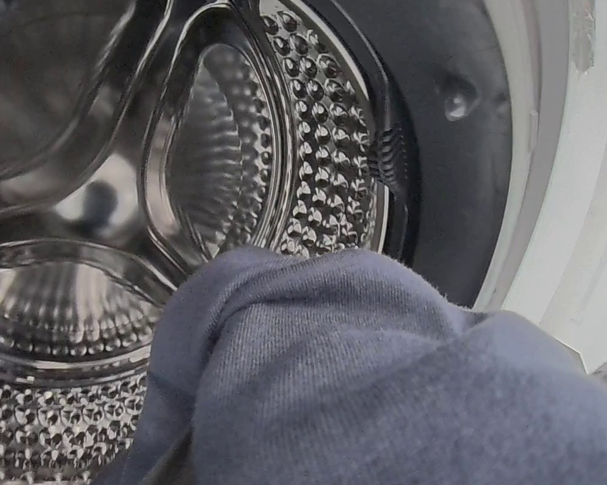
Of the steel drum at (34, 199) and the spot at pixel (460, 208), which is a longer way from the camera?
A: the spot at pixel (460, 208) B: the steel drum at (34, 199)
B
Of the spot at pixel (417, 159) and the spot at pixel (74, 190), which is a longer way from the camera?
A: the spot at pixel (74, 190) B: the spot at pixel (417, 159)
A
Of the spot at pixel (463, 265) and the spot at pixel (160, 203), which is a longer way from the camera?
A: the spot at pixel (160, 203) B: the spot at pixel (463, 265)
A
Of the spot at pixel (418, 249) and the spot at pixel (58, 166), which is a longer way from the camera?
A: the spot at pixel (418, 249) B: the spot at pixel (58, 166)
B
